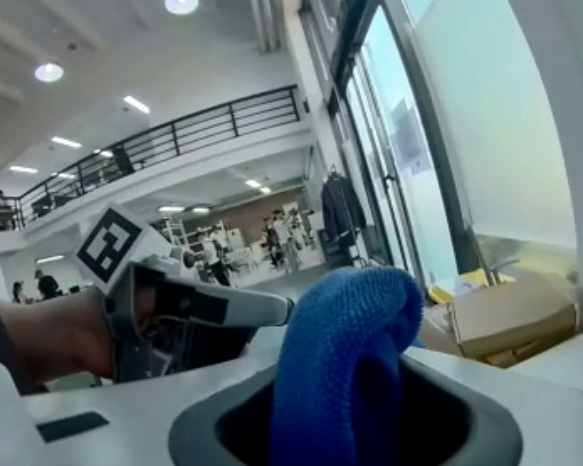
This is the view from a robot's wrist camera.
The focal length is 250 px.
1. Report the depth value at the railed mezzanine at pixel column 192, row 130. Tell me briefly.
The distance between the lens and the railed mezzanine at pixel column 192, row 130 is 500.3cm.
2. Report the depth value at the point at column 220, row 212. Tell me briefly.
The distance between the lens and the point at column 220, row 212 is 570.8cm.
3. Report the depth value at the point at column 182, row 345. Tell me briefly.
The distance between the lens and the point at column 182, row 345 is 21.0cm.
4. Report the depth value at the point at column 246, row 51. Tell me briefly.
The distance between the lens and the point at column 246, row 51 is 464.7cm.
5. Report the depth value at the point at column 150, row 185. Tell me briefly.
The distance between the lens and the point at column 150, row 185 is 509.6cm.
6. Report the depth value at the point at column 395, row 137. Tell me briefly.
The distance between the lens and the point at column 395, row 137 is 179.2cm.
